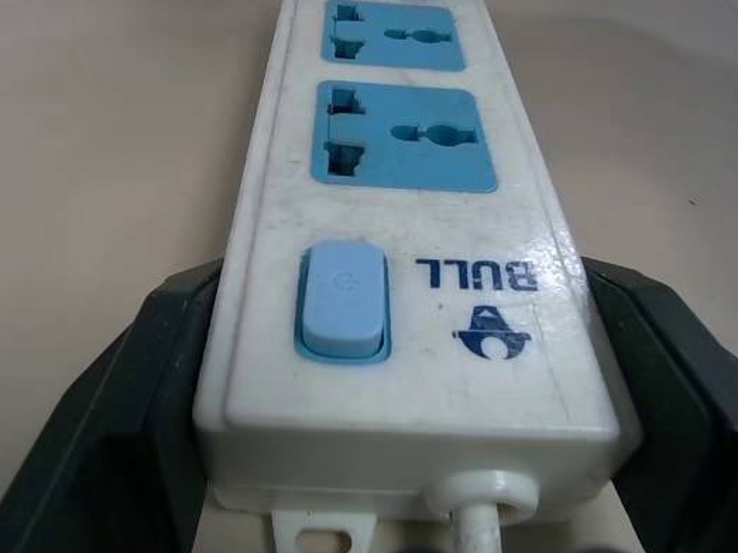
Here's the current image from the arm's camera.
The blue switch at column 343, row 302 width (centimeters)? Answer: About 1 centimeter, judging by the image.
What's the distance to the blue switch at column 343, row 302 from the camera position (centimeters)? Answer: Maybe 7 centimeters.
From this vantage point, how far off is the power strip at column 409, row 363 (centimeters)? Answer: That's 7 centimeters.
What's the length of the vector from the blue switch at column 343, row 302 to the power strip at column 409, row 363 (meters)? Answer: I get 0.01 meters.
